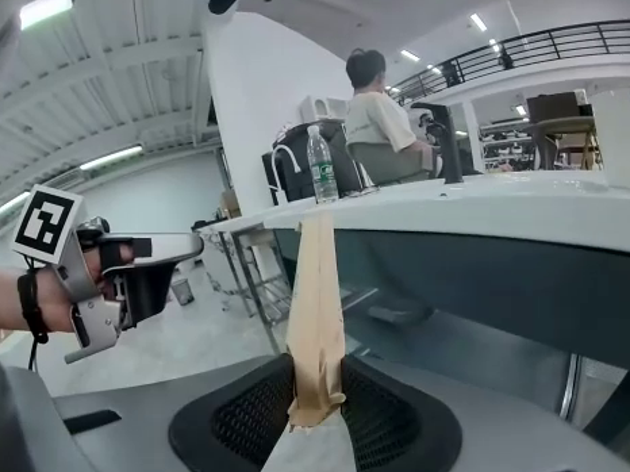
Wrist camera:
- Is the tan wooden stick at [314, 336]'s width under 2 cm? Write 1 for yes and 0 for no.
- 0
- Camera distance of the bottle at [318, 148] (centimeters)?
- That's 52.6 cm.
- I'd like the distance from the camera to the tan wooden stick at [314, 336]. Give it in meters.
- Depth: 0.108 m.
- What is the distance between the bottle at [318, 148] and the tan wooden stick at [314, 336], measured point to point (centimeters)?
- My estimate is 54.0 cm.
